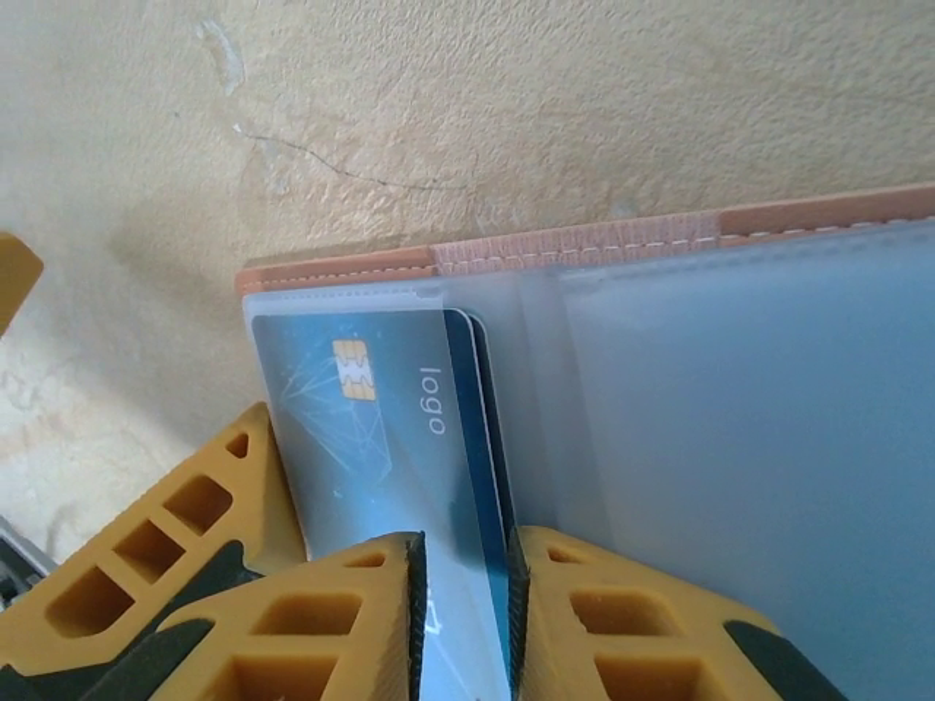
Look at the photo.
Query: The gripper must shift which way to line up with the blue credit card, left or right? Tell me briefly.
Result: Confirmed: left.
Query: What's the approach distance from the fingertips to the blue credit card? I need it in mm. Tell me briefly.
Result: Roughly 16 mm.
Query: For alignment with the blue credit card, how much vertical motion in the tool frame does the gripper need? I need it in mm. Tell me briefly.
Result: Shift 21 mm up to line up.
